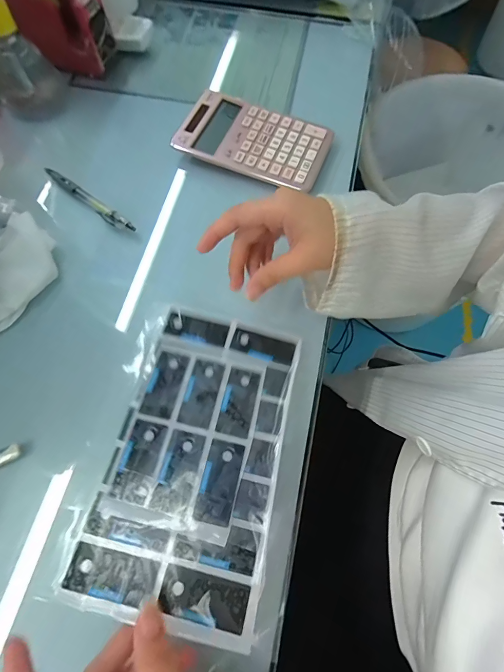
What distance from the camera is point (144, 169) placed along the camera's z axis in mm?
528

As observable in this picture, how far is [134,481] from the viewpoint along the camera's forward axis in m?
0.260

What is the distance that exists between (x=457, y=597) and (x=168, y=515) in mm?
209

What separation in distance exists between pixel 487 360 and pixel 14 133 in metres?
0.632

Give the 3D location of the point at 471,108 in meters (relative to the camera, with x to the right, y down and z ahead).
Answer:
(0.514, -0.534, 0.807)

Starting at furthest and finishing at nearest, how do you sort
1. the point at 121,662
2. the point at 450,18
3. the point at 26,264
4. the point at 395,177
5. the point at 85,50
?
the point at 450,18, the point at 395,177, the point at 85,50, the point at 26,264, the point at 121,662

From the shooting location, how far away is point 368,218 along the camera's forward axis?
0.266 metres

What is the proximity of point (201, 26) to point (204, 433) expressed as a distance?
610 mm

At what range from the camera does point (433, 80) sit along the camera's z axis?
724mm

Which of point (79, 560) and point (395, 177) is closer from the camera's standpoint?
point (79, 560)

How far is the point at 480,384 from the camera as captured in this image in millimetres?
275

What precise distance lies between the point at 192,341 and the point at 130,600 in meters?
0.193

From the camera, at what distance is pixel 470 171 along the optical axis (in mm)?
949

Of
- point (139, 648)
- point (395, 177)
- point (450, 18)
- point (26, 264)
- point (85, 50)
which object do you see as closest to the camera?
point (139, 648)

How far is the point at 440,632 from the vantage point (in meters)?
0.244

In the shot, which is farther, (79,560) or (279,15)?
(279,15)

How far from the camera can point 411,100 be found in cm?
74.9

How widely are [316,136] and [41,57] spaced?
356 millimetres

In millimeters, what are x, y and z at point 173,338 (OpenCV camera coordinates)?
(-72, 2, 316)

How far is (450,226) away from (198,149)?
0.298m

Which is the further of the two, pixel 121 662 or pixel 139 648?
pixel 121 662

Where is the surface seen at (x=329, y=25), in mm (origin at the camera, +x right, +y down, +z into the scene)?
(119, -475, 524)

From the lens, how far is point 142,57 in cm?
50.0
